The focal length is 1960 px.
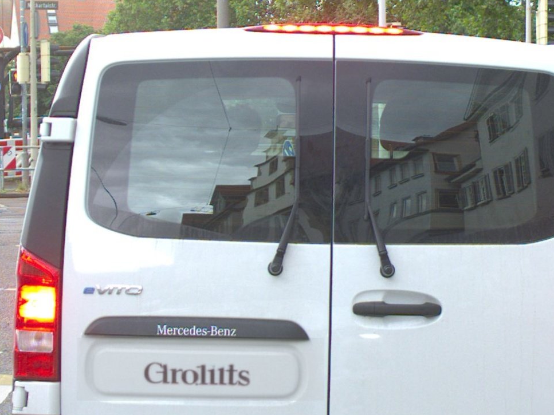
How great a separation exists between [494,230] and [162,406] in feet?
3.41

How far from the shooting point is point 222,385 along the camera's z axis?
5.45m

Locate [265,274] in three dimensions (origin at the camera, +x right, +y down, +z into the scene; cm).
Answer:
(-3, 18, 543)

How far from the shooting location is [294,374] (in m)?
5.43

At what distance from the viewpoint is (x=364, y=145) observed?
5.45m

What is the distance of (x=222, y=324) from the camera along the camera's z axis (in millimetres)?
5460

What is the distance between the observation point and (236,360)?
5.47 metres

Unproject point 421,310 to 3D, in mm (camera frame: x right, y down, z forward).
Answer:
(403, 286, 5472)

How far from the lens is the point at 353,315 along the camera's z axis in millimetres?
5405

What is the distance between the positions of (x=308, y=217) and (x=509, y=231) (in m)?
0.56

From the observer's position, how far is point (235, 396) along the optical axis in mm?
5437

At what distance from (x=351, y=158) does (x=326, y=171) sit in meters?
0.08

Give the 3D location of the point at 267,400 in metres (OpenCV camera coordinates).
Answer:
(-0.03, 0.53, 5.43)

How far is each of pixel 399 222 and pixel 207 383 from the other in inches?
27.2

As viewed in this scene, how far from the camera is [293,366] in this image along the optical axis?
5435mm

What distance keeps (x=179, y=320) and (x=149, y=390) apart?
21 centimetres

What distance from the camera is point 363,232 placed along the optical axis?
556cm

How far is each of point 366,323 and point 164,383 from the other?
58cm
